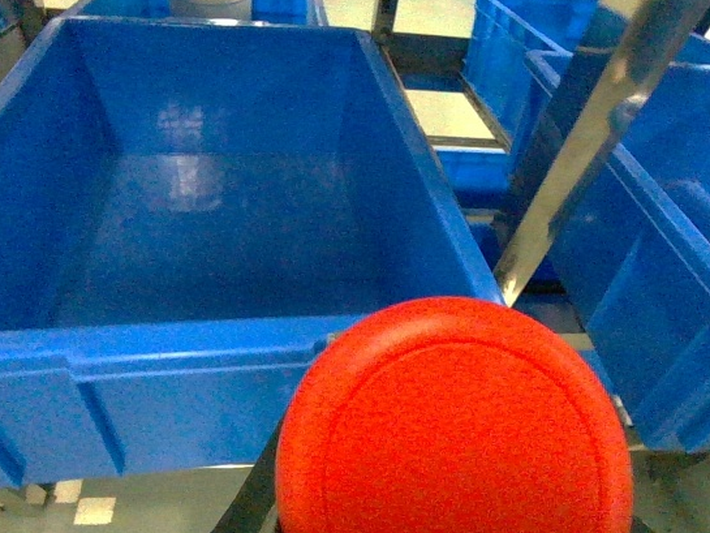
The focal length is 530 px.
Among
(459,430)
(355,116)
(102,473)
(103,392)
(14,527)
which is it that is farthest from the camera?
(14,527)

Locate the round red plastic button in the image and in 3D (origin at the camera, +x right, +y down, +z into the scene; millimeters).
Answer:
(456, 441), at (12, 20, 61)

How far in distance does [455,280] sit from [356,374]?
30.3 centimetres

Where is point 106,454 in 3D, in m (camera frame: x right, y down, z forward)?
(-0.162, 0.122, 0.337)

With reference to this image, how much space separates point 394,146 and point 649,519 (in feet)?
3.671

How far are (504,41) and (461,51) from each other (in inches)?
8.16

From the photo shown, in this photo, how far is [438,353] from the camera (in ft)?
0.200

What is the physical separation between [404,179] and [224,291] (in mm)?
227

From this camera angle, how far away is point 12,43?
0.952 metres

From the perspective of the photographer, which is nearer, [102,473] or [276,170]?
[102,473]

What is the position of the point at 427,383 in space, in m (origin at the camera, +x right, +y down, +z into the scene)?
(0.008, 0.014, 0.061)

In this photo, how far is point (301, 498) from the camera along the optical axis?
2.40 inches

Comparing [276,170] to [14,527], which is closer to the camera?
[276,170]

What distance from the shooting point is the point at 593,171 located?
37.2 cm

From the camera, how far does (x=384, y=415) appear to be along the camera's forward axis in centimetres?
6.1

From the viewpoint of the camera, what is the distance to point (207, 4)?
89.6 cm

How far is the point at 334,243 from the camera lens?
62.2cm

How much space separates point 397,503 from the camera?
6.0 cm
